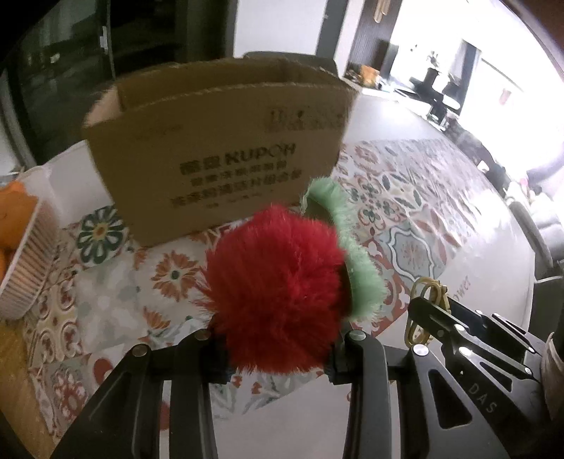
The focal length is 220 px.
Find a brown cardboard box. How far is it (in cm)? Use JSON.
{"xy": [192, 147], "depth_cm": 14.2}
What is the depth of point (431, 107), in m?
2.621
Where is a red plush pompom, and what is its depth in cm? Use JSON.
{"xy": [273, 290], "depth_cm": 6.8}
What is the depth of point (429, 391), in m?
0.044
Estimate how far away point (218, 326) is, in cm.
7.4
